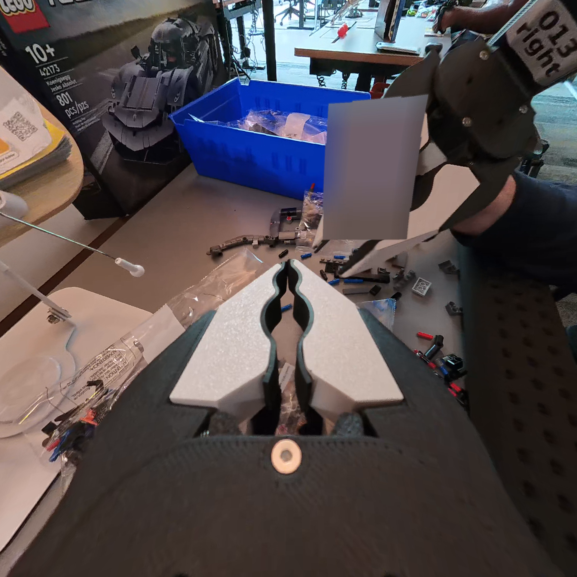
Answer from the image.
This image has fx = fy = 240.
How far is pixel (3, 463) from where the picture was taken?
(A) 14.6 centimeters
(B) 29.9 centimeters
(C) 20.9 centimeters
(C) 20.9 centimeters
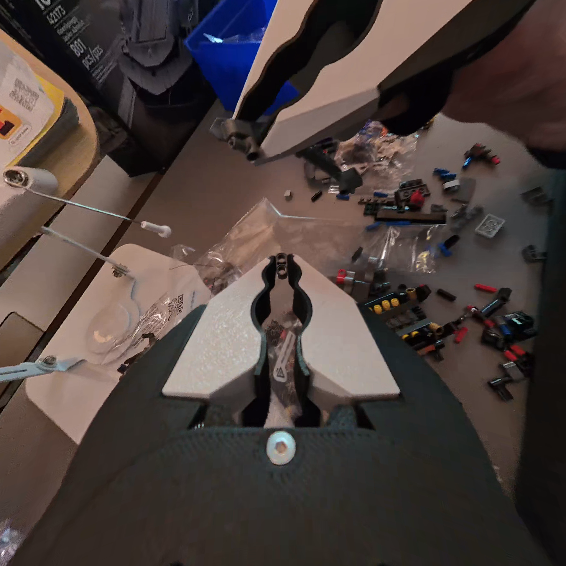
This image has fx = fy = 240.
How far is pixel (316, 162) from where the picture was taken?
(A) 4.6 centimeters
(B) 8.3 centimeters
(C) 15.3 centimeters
(C) 15.3 centimeters
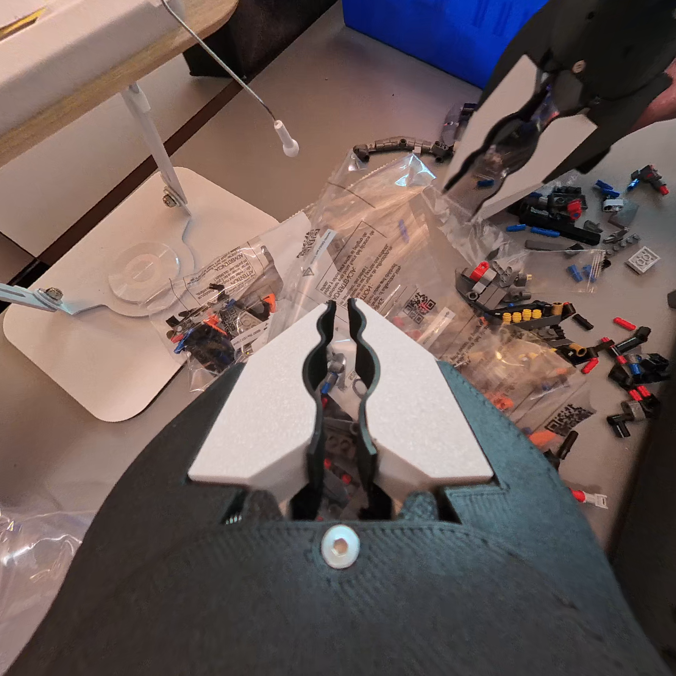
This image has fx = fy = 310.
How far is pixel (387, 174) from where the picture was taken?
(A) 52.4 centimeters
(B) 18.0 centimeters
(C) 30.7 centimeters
(C) 30.7 centimeters
